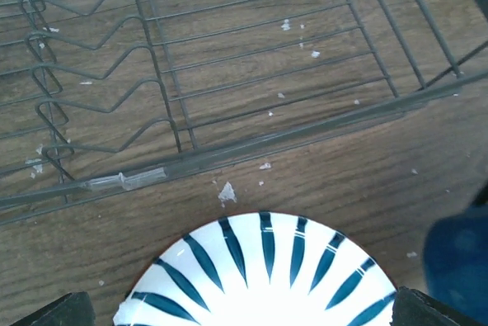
In image terms, to be aligned with the gripper, the dish rack located at (x=110, y=92) must travel to the right.
To place the striped plate located at (x=264, y=299) at the dish rack located at (x=110, y=92), the robot would have to move it horizontally to the left in the image.
For the dish rack located at (x=110, y=92) versus the striped plate located at (x=264, y=299) in the camera frame, the vertical direction is up.
